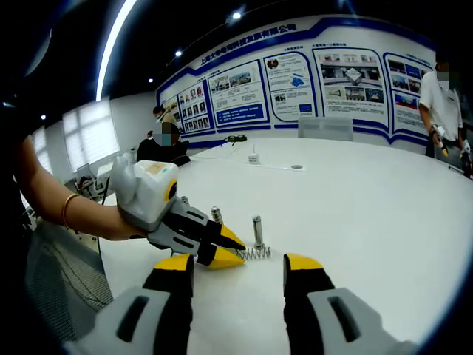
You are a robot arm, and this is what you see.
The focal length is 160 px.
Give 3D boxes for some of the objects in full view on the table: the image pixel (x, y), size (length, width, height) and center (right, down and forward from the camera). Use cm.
silver metal cylinder: [259, 243]; [1.2, 0.7, 5.7]; [3.2, 8.3, 21.3] cm

